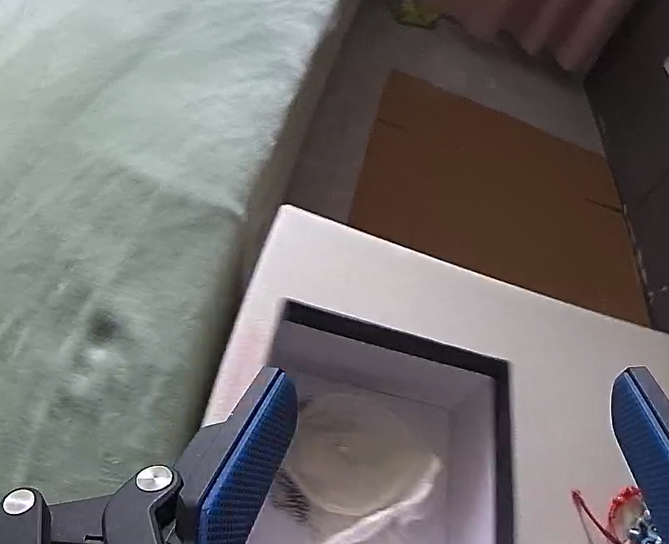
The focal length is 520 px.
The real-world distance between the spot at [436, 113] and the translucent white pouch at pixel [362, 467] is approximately 44 in.
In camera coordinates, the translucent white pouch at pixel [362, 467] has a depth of 8 in.
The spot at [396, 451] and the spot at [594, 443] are 5 in apart.
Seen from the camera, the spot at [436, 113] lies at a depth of 47 in.
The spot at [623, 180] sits 47 in from the camera.
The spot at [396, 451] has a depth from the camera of 8 in.
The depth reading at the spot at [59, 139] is 12 in.
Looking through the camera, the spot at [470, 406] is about 9 in away.
